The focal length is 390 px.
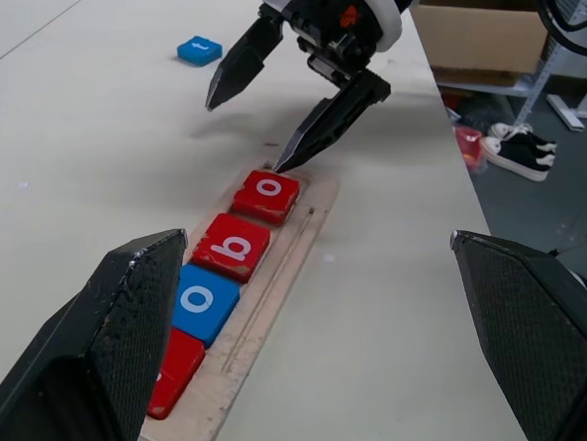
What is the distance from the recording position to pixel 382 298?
0.620ft

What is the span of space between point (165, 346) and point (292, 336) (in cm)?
9.0

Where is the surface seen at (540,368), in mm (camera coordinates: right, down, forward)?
(43, 26, 69)

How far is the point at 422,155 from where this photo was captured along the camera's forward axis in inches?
10.68

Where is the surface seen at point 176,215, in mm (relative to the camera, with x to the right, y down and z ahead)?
(-64, -3, 215)

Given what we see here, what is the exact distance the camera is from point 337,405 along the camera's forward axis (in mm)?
152

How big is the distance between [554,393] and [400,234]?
156 mm

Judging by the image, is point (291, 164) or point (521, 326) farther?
point (291, 164)

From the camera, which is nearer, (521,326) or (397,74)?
(521,326)

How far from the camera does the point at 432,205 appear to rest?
9.34 inches

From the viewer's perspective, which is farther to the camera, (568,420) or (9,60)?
(9,60)

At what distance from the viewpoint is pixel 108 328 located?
6.1 cm

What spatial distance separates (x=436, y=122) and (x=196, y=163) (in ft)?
0.604

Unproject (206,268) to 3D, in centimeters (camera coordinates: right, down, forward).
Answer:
(-4.1, 2.2, 18.5)

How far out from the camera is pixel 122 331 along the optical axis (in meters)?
0.065

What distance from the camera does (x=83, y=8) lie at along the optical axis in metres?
0.407

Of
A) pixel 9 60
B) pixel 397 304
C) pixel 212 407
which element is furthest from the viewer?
pixel 9 60

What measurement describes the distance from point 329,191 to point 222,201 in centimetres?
6.4

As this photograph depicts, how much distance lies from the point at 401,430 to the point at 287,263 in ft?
0.285

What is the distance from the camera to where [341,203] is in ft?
0.759

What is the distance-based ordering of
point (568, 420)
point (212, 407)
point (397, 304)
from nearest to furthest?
point (568, 420)
point (212, 407)
point (397, 304)

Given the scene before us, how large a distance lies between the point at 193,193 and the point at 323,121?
0.085 m

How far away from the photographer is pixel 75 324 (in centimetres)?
6.0
